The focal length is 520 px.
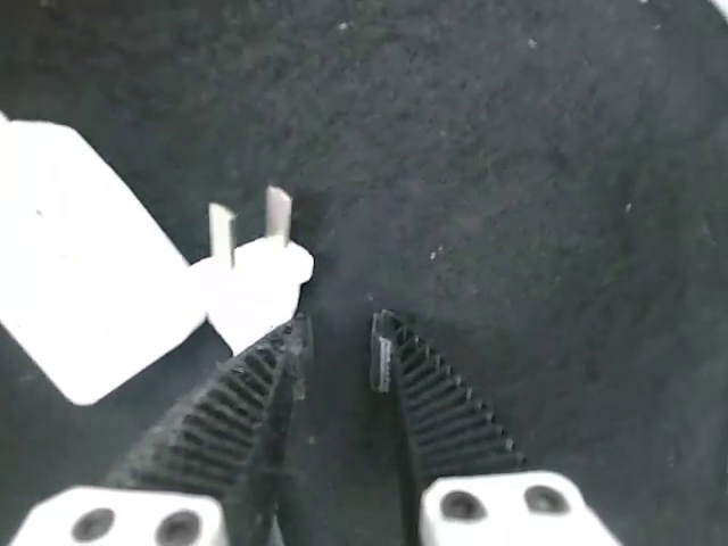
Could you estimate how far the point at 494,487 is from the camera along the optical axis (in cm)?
7.7

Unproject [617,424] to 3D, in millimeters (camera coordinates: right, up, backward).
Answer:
(67, -41, -135)

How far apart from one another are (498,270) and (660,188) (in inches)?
1.55

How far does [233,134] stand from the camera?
0.357ft

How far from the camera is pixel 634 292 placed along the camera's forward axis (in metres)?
0.124

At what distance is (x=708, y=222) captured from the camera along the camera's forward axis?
11.9cm

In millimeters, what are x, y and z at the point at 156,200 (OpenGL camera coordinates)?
(-44, 14, -113)

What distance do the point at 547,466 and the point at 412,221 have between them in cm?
7.8

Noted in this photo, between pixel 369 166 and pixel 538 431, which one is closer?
pixel 369 166

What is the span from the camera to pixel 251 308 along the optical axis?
11.9 centimetres

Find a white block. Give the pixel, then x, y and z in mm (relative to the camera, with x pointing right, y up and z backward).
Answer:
[79, 262], at (-57, 1, -106)

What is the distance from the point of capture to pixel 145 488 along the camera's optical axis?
0.079 meters

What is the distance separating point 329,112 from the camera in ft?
0.355

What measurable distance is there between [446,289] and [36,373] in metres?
0.100

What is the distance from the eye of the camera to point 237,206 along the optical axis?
0.373 feet

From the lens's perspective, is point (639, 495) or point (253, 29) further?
point (639, 495)

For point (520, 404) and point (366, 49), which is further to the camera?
point (520, 404)

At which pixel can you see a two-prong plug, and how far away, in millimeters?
[257,279], 117 millimeters
